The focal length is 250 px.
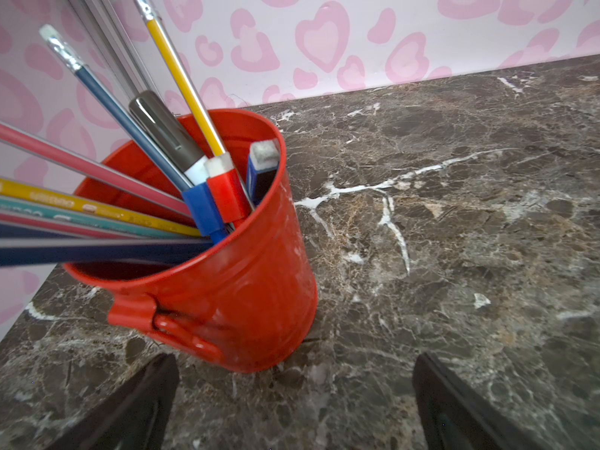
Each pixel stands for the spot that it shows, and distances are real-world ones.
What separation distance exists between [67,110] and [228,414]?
0.380m

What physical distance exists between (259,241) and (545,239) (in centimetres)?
20.6

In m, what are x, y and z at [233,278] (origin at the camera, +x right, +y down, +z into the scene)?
(-0.024, 0.018, 0.089)

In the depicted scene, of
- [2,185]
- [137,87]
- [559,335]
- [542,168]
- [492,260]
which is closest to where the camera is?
[2,185]

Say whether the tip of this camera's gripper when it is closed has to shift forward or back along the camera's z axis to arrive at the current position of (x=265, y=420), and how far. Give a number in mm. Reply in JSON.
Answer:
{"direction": "forward", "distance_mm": 47}

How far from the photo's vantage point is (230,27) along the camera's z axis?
0.346 m

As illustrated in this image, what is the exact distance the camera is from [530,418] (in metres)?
0.127

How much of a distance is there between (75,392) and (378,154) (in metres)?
0.308

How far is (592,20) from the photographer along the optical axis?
315 mm

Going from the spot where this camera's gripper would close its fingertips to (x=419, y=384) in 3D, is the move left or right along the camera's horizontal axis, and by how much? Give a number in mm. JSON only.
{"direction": "right", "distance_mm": 47}

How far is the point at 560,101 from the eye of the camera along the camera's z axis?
0.266m

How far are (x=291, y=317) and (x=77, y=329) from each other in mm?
187

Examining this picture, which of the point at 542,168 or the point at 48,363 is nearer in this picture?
the point at 48,363

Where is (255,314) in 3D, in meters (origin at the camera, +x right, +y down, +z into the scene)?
(-0.020, 0.036, 0.109)

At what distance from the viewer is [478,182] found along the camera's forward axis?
0.219m

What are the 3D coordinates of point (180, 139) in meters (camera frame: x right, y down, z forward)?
(-0.054, -0.036, 0.113)

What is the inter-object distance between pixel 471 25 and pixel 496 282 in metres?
0.329

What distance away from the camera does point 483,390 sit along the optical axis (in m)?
0.136

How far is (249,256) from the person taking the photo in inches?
3.48

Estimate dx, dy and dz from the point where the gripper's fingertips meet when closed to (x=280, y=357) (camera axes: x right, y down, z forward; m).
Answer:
(-0.010, 0.025, 0.057)

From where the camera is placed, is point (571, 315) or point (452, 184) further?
point (452, 184)

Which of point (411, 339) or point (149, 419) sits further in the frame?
point (411, 339)

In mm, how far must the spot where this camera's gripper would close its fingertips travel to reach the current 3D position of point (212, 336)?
38

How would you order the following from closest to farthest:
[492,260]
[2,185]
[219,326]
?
[2,185] → [219,326] → [492,260]

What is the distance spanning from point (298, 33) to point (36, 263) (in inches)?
15.15

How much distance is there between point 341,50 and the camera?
1.166ft

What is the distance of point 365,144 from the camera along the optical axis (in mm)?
278
